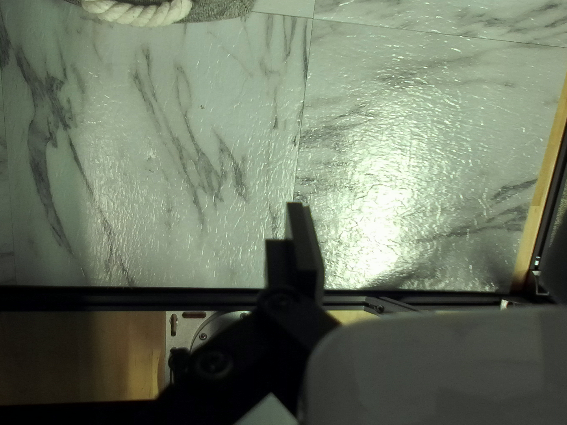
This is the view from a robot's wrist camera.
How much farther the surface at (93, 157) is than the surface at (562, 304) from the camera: 30.0 centimetres.
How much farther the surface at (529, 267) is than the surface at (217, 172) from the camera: 12.2 centimetres.
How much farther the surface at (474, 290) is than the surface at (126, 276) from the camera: 10.4 centimetres.
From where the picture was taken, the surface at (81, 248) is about 46.4 centimetres away.
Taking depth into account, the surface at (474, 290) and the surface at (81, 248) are 50.3 centimetres apart.
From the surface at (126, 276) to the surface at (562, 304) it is 44.1 centimetres.
